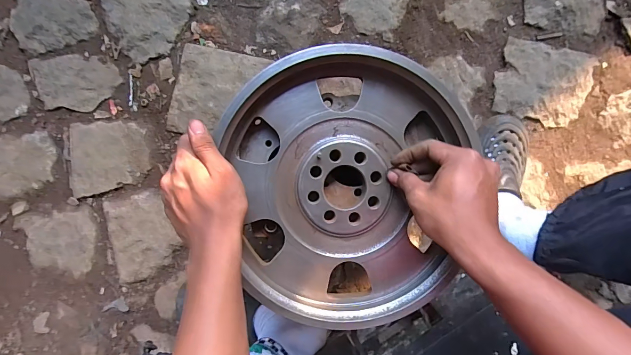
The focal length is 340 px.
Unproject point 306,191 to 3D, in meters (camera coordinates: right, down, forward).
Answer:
(-0.010, 0.016, 0.396)

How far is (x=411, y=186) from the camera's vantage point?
355 mm

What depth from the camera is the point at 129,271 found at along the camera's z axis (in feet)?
2.17

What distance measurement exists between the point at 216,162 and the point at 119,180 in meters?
0.45

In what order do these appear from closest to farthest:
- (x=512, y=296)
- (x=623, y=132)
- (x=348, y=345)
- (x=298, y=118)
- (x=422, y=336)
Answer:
(x=512, y=296)
(x=298, y=118)
(x=422, y=336)
(x=348, y=345)
(x=623, y=132)

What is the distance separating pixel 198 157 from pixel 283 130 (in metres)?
0.10

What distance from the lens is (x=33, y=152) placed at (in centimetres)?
68.0

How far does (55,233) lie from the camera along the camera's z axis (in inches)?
26.73

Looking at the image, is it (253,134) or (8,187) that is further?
(8,187)

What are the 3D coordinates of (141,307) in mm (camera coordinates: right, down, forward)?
(-341, 255, 666)

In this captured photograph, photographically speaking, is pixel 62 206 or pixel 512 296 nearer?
pixel 512 296

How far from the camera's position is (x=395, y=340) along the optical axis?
0.49 m

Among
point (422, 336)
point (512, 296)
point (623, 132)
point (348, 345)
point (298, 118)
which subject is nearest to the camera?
point (512, 296)

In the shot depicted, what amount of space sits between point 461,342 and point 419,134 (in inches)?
10.22

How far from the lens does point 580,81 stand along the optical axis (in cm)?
66.1

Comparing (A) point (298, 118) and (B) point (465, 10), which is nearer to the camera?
(A) point (298, 118)

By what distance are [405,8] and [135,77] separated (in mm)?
561

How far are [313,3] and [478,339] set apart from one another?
64.6 centimetres

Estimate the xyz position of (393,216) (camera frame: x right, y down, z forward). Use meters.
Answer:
(0.093, 0.047, 0.410)

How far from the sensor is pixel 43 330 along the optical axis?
0.66 meters

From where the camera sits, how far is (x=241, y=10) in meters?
0.69

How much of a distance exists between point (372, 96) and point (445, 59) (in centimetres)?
36.9

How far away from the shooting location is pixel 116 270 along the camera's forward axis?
0.68 meters
